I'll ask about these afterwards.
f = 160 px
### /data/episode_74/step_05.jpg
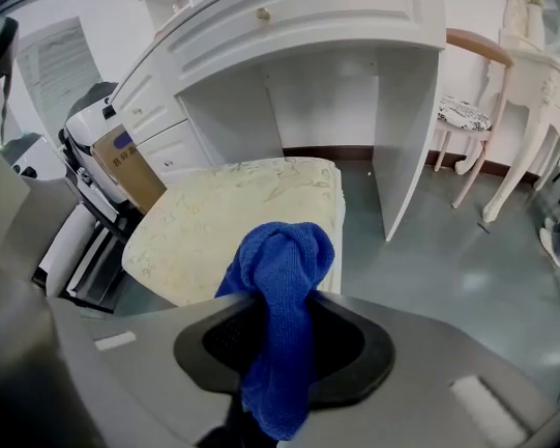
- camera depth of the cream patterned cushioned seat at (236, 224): 16.8cm.
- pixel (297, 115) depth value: 76.3cm.
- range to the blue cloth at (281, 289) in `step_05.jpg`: 8.9cm.
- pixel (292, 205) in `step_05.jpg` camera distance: 16.5cm.
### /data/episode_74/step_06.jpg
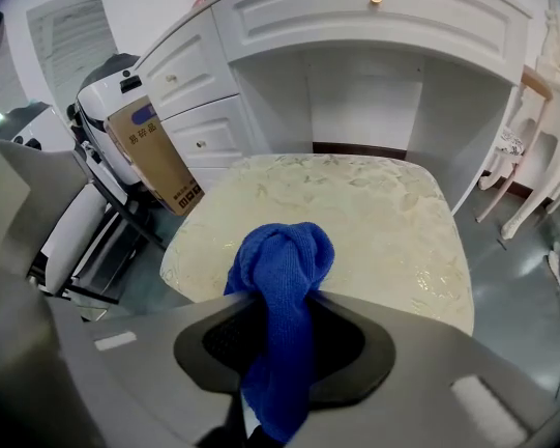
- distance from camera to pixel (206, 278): 13.8cm.
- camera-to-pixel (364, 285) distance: 10.4cm.
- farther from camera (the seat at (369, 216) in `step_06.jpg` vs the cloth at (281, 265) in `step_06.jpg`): The seat.
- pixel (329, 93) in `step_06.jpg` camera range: 62.9cm.
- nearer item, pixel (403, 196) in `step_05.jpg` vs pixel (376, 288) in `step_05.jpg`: Pixel (403, 196) in `step_05.jpg`.
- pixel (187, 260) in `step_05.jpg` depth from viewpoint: 15.7cm.
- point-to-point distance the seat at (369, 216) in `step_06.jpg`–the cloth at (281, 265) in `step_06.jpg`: 9.8cm.
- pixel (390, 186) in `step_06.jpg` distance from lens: 15.0cm.
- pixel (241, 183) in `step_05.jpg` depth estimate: 21.4cm.
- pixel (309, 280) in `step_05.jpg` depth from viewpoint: 9.9cm.
